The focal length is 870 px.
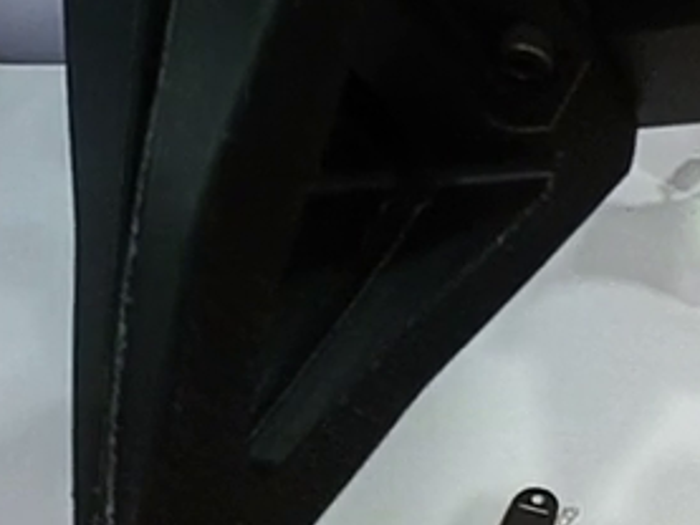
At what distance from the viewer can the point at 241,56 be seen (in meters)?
0.069

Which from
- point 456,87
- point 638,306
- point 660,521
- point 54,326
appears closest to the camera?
point 456,87

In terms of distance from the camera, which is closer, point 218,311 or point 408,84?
point 218,311

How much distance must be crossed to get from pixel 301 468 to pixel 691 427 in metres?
0.379

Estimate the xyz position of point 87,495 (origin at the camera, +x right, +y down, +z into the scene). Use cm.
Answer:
(-2.4, 2.2, 7.6)

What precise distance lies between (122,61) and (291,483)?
44 mm

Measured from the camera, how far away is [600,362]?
0.450 metres

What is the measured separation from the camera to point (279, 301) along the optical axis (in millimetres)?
101

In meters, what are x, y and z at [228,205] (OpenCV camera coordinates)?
(-0.010, -0.005, 0.071)

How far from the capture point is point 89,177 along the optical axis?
80 mm

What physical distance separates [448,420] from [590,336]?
94mm

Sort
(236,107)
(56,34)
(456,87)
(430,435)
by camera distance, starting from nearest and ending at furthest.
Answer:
1. (236,107)
2. (456,87)
3. (430,435)
4. (56,34)

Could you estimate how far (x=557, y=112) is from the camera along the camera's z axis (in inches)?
3.83

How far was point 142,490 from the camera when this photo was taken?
0.235 feet

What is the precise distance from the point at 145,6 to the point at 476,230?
0.045 meters

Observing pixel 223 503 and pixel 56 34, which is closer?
pixel 223 503

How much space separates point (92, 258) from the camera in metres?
0.078

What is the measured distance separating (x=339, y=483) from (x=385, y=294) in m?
0.022

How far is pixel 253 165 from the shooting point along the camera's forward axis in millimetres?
71

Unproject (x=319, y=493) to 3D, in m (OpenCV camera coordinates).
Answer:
(-0.003, 0.023, 0.086)

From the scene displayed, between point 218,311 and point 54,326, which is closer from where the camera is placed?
point 218,311

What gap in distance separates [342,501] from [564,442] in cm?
11.2

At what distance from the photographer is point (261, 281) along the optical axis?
75 millimetres
